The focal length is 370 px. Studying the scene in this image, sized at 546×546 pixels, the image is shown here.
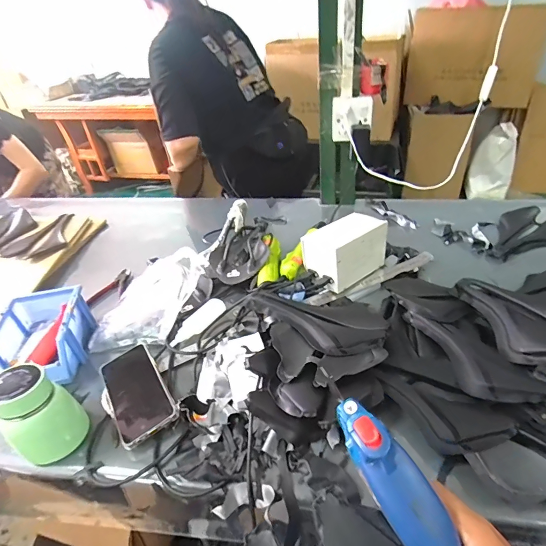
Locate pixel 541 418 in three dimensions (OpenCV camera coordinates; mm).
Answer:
(350, 190, 444)

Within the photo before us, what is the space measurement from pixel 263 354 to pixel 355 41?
0.682 meters

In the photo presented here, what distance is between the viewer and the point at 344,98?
850mm

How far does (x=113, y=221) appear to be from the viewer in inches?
42.76

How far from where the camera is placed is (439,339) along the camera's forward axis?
1.827 ft

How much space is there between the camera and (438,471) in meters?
0.433

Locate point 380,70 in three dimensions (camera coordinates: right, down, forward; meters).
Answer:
(0.237, -0.435, 0.812)

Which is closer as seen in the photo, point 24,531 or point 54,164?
point 24,531

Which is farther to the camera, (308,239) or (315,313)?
(308,239)

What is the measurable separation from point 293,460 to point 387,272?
17.21 inches

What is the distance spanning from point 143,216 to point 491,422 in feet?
3.281

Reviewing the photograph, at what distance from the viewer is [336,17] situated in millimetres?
829

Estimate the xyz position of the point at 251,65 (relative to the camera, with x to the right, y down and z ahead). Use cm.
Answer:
(-6.3, -66.4, 123.9)

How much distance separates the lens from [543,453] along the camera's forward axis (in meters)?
0.405

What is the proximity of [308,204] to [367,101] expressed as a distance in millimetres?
308

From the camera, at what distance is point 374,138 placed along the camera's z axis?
2.327 metres

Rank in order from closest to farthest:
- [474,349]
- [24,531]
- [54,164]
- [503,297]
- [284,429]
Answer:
[284,429] < [474,349] < [503,297] < [24,531] < [54,164]

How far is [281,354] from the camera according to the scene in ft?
1.696

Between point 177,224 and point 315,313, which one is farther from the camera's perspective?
point 177,224

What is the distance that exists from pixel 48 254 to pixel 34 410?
0.527 m

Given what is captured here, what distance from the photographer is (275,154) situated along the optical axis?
4.054ft

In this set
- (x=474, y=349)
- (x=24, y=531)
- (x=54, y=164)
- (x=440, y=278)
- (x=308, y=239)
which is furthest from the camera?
(x=54, y=164)

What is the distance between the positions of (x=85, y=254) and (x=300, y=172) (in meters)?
0.697
